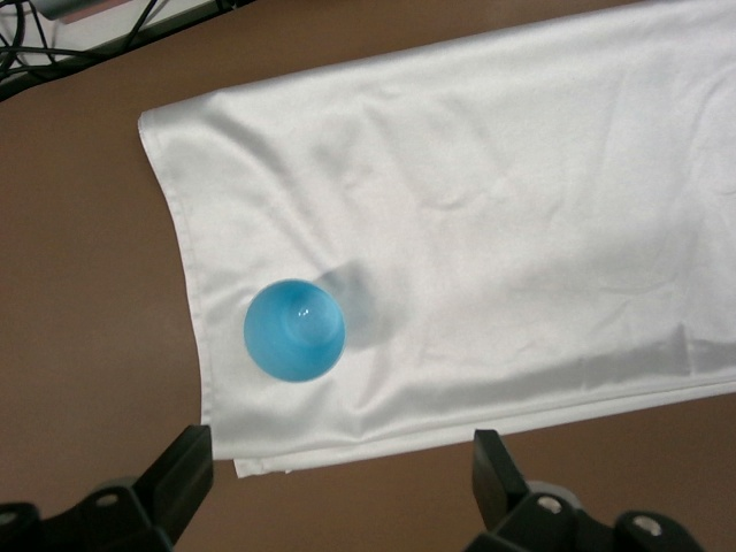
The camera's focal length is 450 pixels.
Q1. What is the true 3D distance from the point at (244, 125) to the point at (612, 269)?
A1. Around 35.2 cm.

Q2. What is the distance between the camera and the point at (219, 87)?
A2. Its depth is about 40.6 cm.

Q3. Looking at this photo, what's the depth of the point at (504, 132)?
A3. Around 39.6 cm.

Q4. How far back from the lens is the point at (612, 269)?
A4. Maybe 39.6 cm.

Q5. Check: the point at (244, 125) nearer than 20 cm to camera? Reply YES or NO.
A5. NO

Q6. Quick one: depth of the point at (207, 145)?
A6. The camera is 39.1 cm from the point at (207, 145).

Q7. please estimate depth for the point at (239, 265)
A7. Approximately 40.5 cm.

